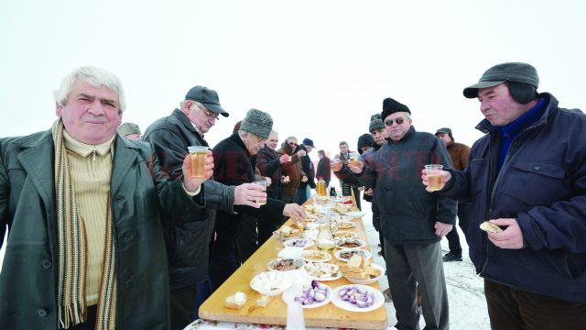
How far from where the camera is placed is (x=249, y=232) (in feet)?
13.2

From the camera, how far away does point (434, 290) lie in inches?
103

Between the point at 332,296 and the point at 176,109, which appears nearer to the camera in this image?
the point at 332,296

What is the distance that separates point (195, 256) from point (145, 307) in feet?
2.12

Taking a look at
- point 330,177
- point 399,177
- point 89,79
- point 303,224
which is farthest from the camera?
point 330,177

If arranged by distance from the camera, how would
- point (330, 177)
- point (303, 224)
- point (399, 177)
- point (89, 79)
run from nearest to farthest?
1. point (89, 79)
2. point (399, 177)
3. point (303, 224)
4. point (330, 177)

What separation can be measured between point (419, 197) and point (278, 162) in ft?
9.32

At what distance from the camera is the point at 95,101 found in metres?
1.38

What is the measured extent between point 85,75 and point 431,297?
3.40m

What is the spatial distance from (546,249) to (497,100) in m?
1.00

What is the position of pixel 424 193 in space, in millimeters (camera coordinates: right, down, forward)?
(1439, 316, 2744)

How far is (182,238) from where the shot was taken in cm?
203

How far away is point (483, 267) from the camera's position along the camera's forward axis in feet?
5.98

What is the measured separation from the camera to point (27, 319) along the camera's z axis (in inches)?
46.3

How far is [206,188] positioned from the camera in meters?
1.99

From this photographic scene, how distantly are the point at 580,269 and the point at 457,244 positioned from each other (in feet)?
12.9

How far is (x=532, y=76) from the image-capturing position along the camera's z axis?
5.58 ft

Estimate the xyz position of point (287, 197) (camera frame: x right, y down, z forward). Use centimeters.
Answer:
(-15, 83, 639)

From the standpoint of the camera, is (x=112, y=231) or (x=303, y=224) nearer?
(x=112, y=231)

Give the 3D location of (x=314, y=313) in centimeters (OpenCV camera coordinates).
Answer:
(12, 84, 143)

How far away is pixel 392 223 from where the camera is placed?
2.88 metres

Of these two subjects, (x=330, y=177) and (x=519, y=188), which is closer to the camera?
(x=519, y=188)

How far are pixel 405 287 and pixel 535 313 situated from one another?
4.64 feet
